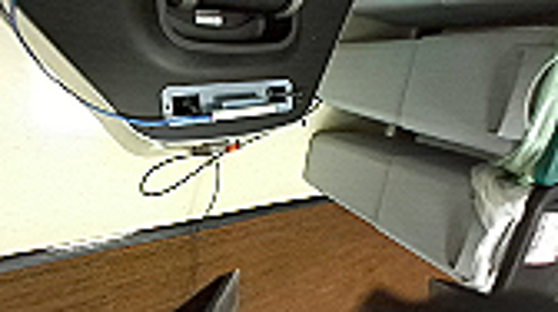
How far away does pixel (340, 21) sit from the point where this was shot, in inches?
23.0
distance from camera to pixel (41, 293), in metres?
0.717
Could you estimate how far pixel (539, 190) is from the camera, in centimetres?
55.3
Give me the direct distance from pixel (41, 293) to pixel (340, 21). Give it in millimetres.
915
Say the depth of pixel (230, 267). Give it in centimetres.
102.8
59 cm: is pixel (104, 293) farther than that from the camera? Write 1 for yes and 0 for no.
1
